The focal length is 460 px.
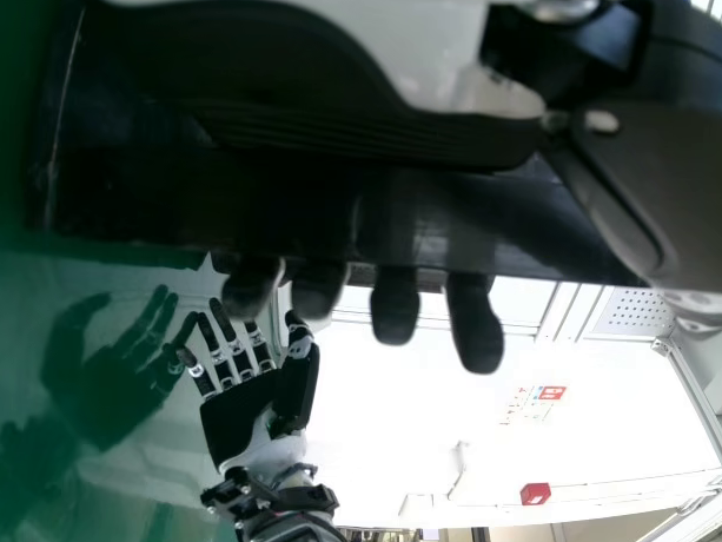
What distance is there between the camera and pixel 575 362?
86.7cm

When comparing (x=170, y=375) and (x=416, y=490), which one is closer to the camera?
(x=170, y=375)

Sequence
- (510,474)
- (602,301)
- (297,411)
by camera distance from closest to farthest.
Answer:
(297,411), (602,301), (510,474)

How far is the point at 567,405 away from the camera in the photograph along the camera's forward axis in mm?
947

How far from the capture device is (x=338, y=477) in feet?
3.254

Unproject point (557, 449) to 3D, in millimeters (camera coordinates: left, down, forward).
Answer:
(-491, 452, 1039)

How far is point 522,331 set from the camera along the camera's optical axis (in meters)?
0.814

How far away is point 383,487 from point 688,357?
734 millimetres

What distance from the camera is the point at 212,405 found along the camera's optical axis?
13.19 inches

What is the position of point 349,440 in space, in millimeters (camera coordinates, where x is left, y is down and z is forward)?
(28, 382, 997)

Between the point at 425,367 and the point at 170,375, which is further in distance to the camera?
the point at 425,367

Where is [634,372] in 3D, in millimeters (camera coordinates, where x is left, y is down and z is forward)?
(-600, 228, 890)

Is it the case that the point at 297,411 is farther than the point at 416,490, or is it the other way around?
the point at 416,490

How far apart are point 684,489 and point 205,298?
57.25 inches

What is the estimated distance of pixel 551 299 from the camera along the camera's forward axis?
77.1cm

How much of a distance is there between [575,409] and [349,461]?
0.530m

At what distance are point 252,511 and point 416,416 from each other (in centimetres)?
75.8

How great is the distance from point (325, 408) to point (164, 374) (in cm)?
64.5

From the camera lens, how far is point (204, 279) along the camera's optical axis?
0.405 meters

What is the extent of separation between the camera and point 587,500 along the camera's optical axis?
1045 millimetres

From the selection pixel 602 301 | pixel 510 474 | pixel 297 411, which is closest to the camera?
pixel 297 411

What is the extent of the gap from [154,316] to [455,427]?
82.5cm

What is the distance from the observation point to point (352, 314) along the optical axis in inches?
31.36
